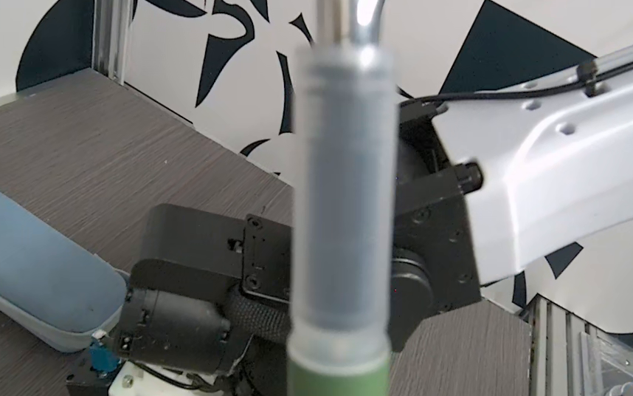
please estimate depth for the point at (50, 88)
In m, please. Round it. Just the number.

0.69

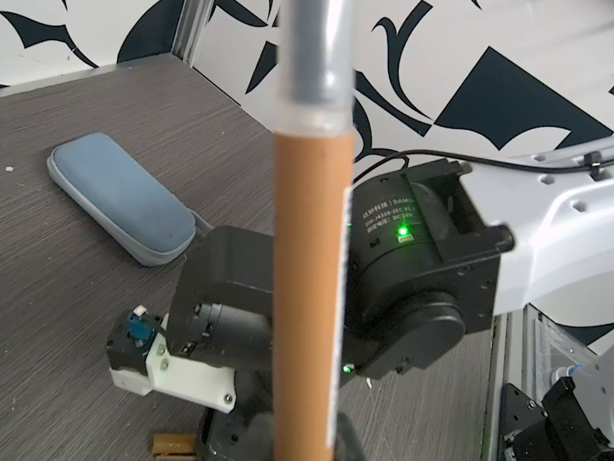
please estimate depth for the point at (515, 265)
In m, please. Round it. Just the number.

0.19

